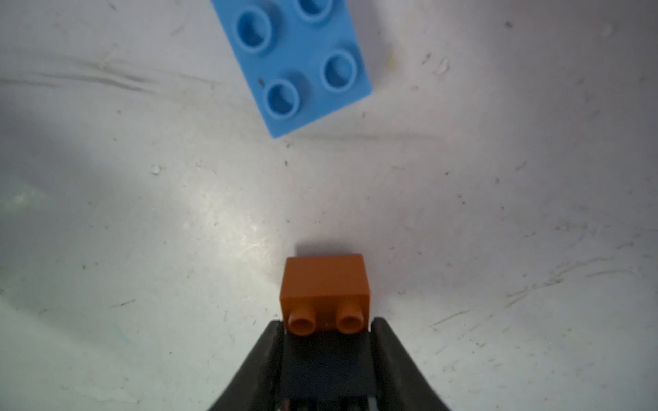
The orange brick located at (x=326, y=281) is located 1.0 inches from the end effector's fingertips.
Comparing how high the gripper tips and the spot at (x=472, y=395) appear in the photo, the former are higher.
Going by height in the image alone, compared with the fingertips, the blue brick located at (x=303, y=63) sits higher.
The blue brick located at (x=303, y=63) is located 3.6 inches from the end effector's fingertips.
